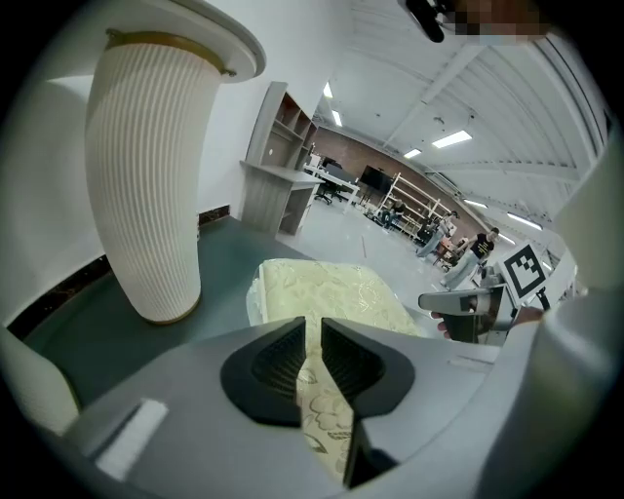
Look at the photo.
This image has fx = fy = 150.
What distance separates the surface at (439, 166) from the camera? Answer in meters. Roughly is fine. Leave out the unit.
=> 3.68
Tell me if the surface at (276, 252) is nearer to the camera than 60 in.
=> yes
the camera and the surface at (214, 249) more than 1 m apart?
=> no
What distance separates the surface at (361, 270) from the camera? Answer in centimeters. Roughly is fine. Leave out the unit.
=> 29
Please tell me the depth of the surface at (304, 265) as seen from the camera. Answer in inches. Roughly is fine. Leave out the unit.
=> 9
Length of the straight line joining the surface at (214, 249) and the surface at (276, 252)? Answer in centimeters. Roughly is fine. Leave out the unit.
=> 37
